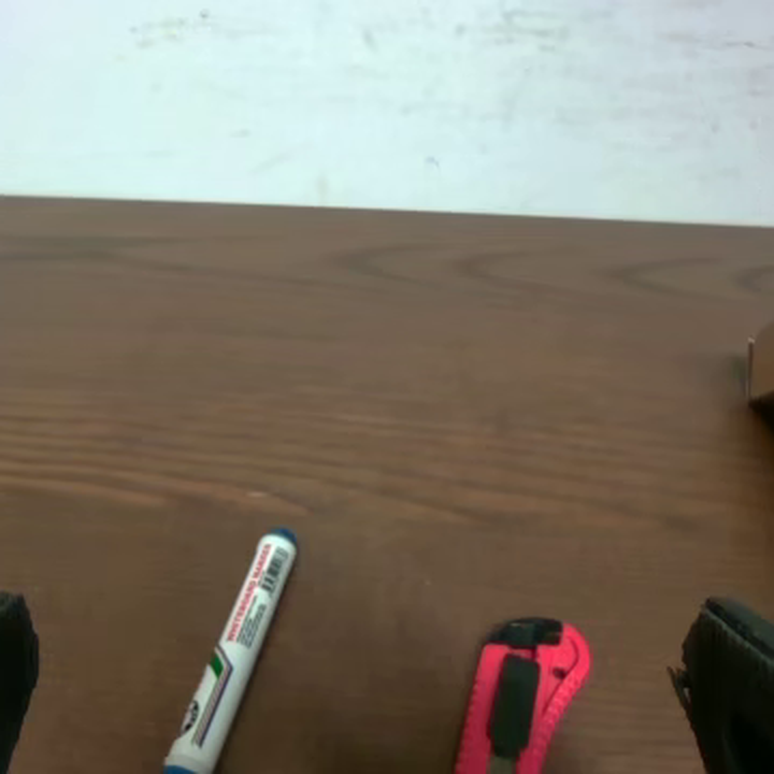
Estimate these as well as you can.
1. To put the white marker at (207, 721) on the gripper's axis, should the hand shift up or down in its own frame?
Down.
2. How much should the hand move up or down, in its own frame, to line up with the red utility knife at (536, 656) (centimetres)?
Down by 12.2 cm.
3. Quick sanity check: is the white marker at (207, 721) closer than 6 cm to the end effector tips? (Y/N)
N.
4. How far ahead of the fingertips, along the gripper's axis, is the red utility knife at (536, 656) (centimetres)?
About 10.9 cm.
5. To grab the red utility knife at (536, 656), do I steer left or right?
Right.
